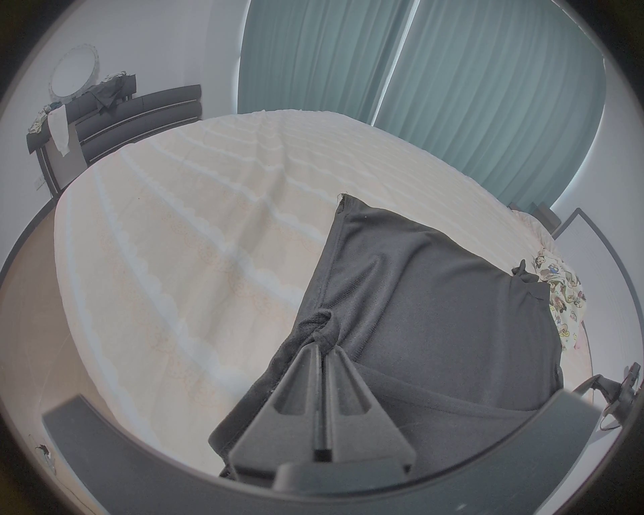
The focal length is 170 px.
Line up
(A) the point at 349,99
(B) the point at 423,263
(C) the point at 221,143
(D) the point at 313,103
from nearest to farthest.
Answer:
(B) the point at 423,263 → (C) the point at 221,143 → (A) the point at 349,99 → (D) the point at 313,103

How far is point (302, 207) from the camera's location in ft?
0.71

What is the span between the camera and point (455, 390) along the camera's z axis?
109 millimetres

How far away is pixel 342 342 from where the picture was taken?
12.2cm

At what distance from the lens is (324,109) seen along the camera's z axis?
126.0 centimetres

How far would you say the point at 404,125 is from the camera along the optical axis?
1.10 metres

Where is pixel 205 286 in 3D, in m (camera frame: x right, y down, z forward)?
(-0.095, 0.024, 0.126)

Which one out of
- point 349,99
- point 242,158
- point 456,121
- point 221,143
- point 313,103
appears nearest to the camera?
point 242,158

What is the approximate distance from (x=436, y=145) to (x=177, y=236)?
5.459 feet

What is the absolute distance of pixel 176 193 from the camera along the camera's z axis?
0.18m

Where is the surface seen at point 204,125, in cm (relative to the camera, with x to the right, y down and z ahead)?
(-34.2, -38.6, 36.9)

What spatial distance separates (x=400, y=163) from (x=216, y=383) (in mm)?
641

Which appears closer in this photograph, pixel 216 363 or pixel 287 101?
pixel 216 363

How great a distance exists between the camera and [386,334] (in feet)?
0.43

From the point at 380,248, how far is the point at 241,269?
0.15 m

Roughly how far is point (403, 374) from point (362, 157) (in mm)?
468

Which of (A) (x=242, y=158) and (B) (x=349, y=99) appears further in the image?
(B) (x=349, y=99)

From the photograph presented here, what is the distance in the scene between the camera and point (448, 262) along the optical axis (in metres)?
0.22

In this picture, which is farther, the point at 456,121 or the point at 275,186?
the point at 456,121

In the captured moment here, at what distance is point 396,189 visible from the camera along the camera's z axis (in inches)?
13.02

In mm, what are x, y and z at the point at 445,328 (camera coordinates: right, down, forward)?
(129, 73, 150)

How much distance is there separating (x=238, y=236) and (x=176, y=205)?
0.342 feet

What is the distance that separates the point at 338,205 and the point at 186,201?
20.1cm
